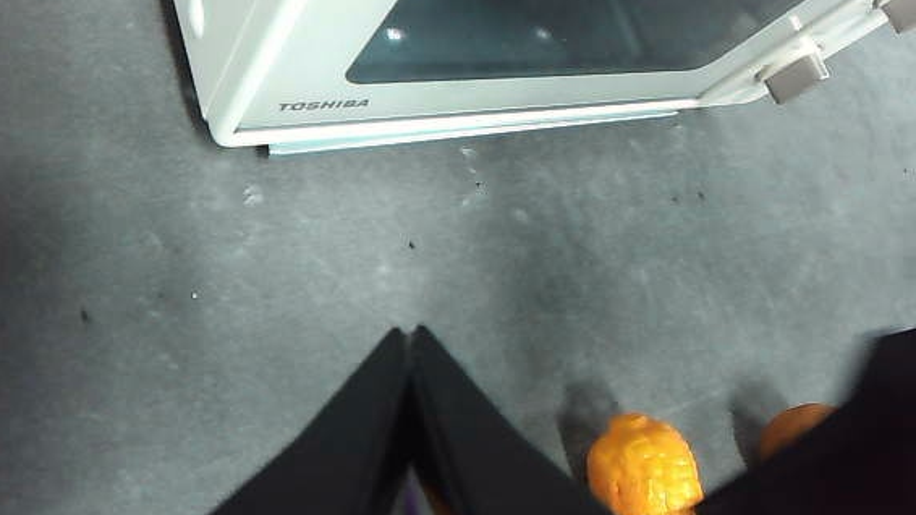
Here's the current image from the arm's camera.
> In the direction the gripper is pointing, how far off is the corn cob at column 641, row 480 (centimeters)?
14.3
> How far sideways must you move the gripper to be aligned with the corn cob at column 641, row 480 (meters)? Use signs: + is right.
+0.097
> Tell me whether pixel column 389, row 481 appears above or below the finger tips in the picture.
below
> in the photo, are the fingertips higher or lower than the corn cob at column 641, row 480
higher
